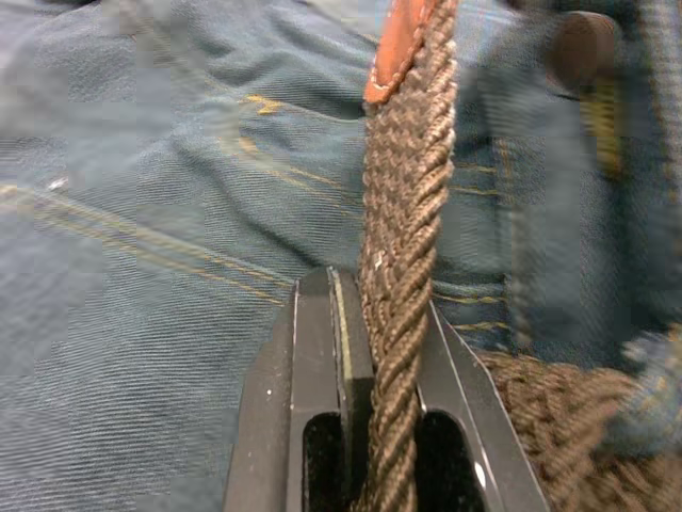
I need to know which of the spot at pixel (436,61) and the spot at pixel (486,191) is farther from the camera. spot at pixel (486,191)
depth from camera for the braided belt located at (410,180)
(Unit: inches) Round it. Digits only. 3
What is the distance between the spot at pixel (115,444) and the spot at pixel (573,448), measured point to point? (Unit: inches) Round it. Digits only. 4
